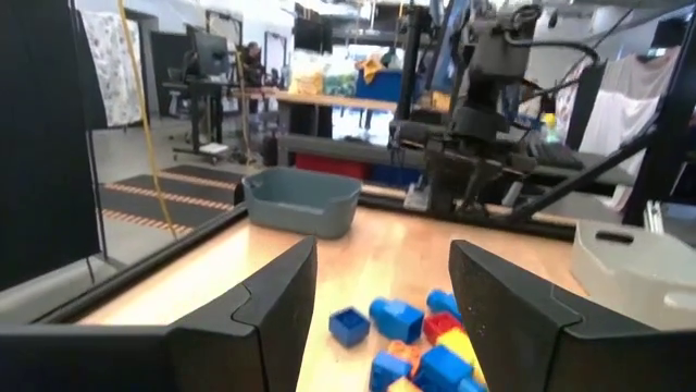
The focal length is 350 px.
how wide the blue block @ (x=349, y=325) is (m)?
0.039m
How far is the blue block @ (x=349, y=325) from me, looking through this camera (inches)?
14.1in
